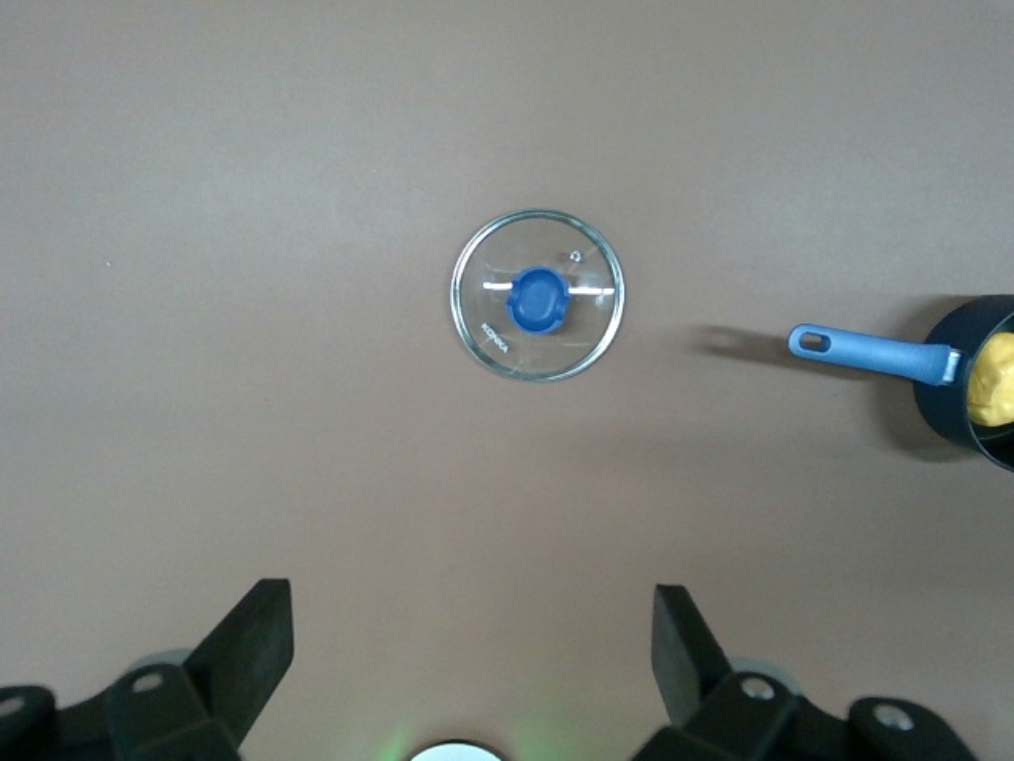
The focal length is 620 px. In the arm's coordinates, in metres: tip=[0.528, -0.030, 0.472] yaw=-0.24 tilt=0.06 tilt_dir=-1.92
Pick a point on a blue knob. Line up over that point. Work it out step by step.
Blue knob: at (541, 292)
Where the gripper would land: (505, 377)
Gap right in the picture ≈ 0.036 m
Gap up in the picture ≈ 0.086 m
Picture right, in the arm's axes = (cos(yaw), sin(yaw)) = (cos(-0.24), sin(-0.24)) = (0.971, -0.238)
Picture up, in the arm's axes = (-sin(yaw), cos(yaw)) = (0.238, 0.971)
Move = gap right × picture right + gap up × picture up = 0.036 × (0.971, -0.238) + 0.086 × (0.238, 0.971) = (0.055, 0.075) m
Goal = tip + move = (0.528, -0.030) + (0.055, 0.075) = (0.583, 0.045) m
Distance to move = √(0.055² + 0.075²) = 0.093 m
Already lined up (within 0.02 m)? 0.093 ≥ 0.02, so no
